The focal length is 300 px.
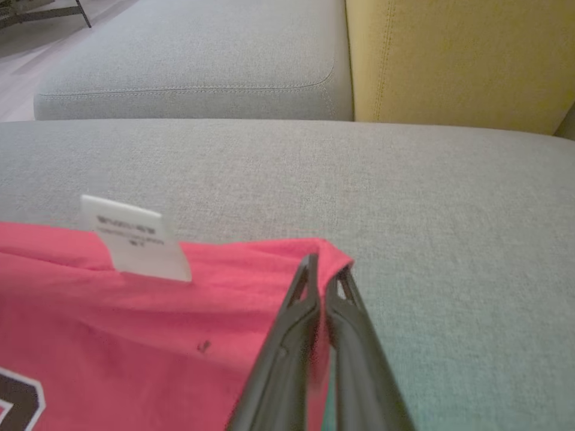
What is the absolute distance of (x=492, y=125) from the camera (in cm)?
40.3

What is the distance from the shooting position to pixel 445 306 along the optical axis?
163 millimetres

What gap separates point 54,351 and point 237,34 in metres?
0.548

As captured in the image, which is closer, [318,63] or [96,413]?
[96,413]

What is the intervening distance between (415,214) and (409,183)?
1.44 inches

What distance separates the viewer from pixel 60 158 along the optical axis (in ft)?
0.999

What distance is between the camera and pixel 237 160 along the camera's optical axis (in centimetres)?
27.7

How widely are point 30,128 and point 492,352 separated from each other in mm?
499

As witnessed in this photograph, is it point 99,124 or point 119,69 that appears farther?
point 119,69

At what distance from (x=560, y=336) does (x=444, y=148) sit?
0.629 ft

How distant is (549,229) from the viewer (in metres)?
0.197

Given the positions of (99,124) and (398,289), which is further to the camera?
(99,124)

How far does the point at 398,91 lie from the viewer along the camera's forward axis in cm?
40.1

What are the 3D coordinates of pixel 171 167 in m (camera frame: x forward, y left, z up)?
(0.276, 0.101, 0.042)

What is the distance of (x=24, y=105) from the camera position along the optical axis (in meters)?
1.285

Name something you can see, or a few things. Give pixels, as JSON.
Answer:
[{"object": "white label", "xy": [136, 242]}]

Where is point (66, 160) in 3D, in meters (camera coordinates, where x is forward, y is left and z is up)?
(0.302, 0.208, 0.052)

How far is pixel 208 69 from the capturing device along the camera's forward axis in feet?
1.626
